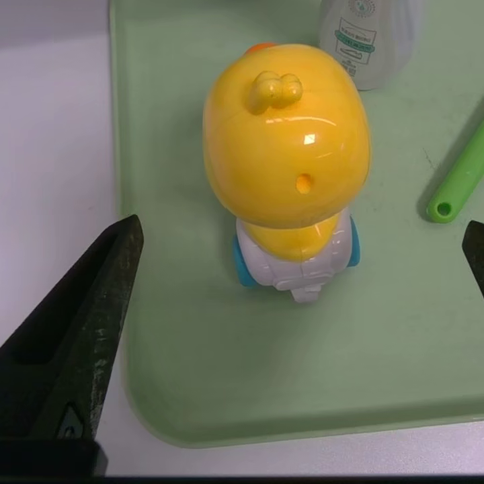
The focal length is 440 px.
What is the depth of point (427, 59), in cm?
23.2
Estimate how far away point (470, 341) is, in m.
0.20
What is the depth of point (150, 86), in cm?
23.8
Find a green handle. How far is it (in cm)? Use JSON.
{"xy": [477, 154], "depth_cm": 20.8}
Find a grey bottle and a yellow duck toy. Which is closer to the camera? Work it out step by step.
Grey bottle: pixel (370, 40), depth ≈ 18.7 cm
Yellow duck toy: pixel (286, 142), depth ≈ 10.5 cm
Depths: 10.5 < 18.7
Closer to the camera: yellow duck toy
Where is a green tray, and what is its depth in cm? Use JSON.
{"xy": [376, 350], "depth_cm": 20.4}
